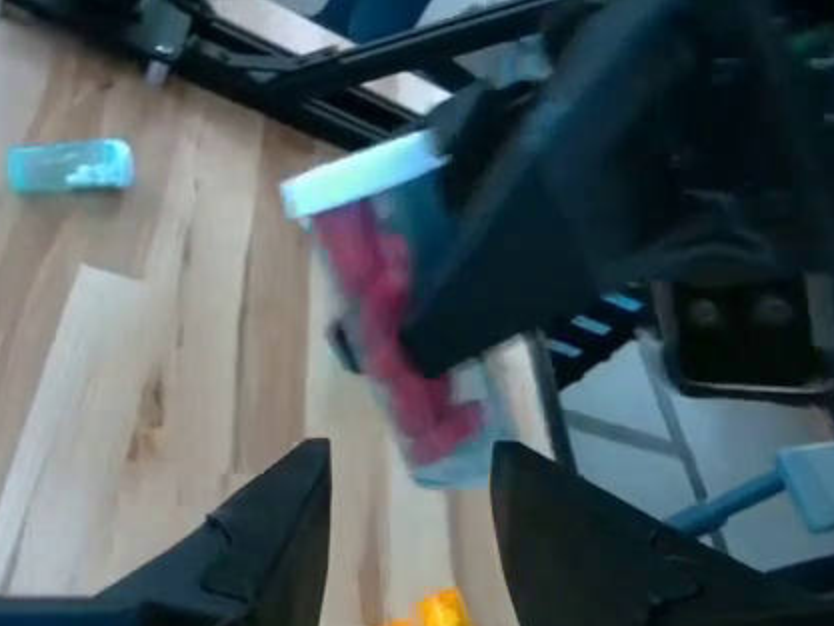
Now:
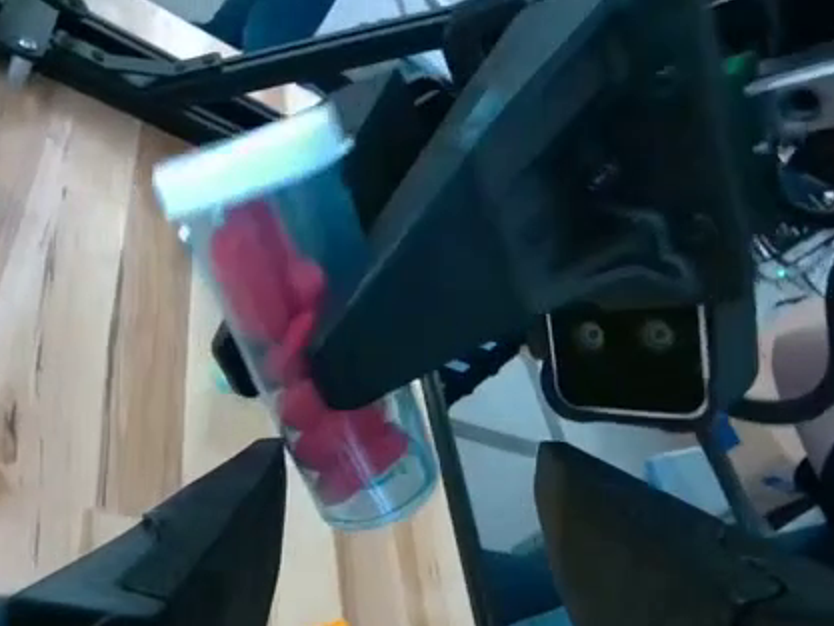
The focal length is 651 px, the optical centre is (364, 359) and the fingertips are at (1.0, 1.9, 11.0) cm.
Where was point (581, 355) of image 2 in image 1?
[694, 333]
